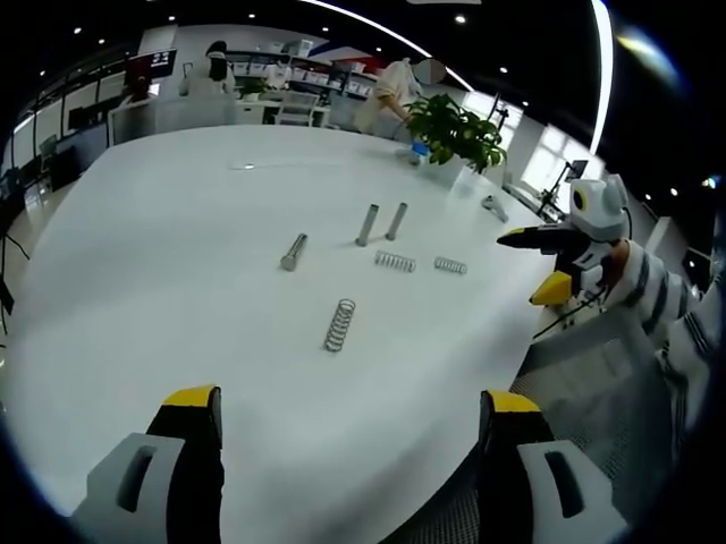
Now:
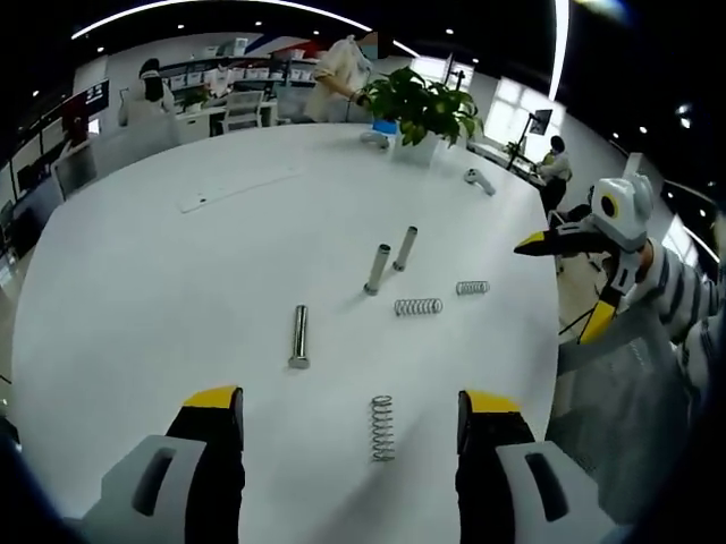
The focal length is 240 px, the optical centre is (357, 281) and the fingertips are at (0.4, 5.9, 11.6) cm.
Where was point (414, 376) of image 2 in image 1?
[377, 302]
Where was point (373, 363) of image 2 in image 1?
[346, 283]
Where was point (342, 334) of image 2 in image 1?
[327, 260]
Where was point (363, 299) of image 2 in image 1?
[352, 247]
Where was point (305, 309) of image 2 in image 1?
[306, 238]
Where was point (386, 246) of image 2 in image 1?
[375, 205]
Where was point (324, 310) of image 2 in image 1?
[319, 244]
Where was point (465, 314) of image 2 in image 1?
[438, 281]
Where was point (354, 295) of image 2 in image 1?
[346, 242]
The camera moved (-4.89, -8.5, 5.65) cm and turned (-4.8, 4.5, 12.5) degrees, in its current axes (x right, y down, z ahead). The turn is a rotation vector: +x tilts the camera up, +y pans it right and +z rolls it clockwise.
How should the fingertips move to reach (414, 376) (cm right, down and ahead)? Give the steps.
Match in image 1: (377, 302)
Lens distortion: too large to triangulate
Estimated depth ≈ 19.5 cm
Right of the camera ≈ 5.0 cm
Down from the camera ≈ 8.3 cm
Offset = (right, down, depth) - fingertips = (5.0, 8.3, 19.5) - (0.4, 5.9, 11.6) = (4.6, 2.4, 7.9) cm
Is that point where the fingertips would close? no
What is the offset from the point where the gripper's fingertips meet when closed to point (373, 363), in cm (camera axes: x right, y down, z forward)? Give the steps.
Match in image 1: (346, 283)
Lens distortion: small
With the camera's turn undone = (346, 283) rotated by (4.8, -4.5, -12.5) degrees = (326, 267)
Parallax in y = 267 - 363 = -96 px
Pixels from centre = 267 - 281 = -14 px
Depth = (focal length * move down - pixels from centre * move ahead) / parallax = (240 * (-8.5) - (-14) * 5.65) / (-96) = (-2040 - (-79.1)) / (-96) = -1960.9 / (-96) = 20.4 cm
Right of the camera ≈ 1.4 cm
Down from the camera ≈ 7.2 cm
Offset = (right, down, depth) - fingertips = (1.4, 7.2, 20.4) - (0.4, 5.9, 11.6) = (1.0, 1.3, 8.8) cm
Is that point where the fingertips would close? no
